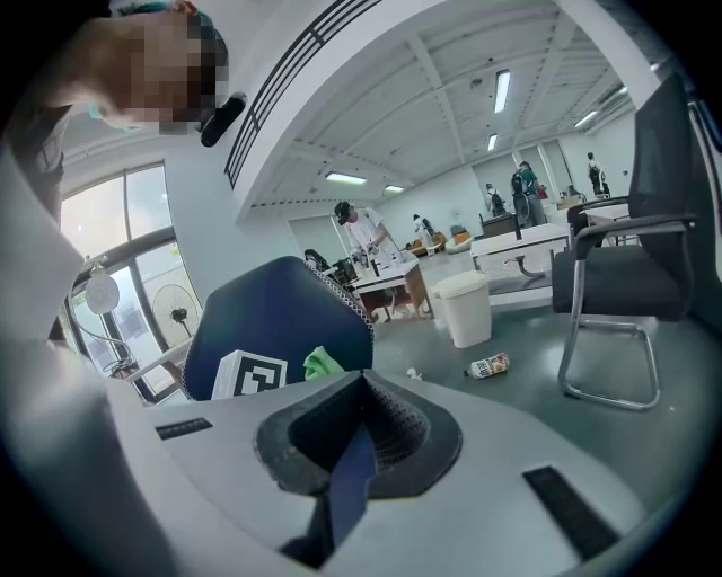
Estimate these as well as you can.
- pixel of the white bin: [465, 308]
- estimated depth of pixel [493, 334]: 0.943 m
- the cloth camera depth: 0.292 m
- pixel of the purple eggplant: No purple eggplant in this image
